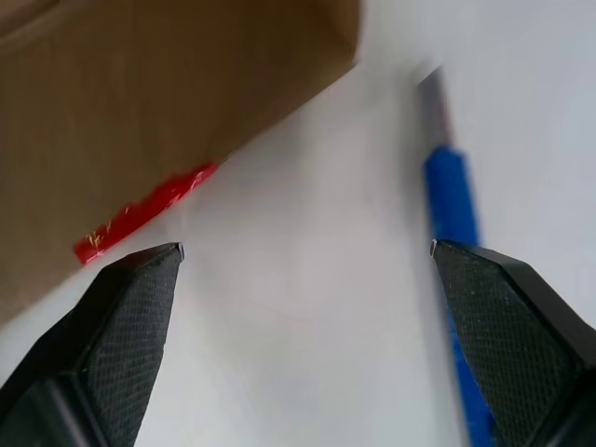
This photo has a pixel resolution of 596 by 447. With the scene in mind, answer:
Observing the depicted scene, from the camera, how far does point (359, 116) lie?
0.368ft

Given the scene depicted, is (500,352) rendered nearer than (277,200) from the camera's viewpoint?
Yes

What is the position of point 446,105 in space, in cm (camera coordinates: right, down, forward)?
(4.8, -3.7, 11.4)

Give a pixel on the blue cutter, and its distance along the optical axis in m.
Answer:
(453, 210), 0.114 m

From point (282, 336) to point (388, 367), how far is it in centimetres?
3.4

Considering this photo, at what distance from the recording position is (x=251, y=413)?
10.4 cm

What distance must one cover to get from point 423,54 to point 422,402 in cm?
10.8

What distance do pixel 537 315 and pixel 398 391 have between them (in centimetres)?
6.2

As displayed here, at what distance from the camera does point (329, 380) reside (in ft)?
0.357

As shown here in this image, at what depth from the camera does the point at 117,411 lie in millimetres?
62

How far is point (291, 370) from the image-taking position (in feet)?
0.352

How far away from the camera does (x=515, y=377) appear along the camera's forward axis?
66 millimetres

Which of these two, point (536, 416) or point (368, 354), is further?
point (368, 354)

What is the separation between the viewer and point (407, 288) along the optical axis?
0.113 m

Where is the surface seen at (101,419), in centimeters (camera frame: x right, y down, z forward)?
(-3.0, 3.1, 5.7)

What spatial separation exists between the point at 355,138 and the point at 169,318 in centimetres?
7.3

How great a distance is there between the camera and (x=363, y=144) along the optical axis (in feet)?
0.369
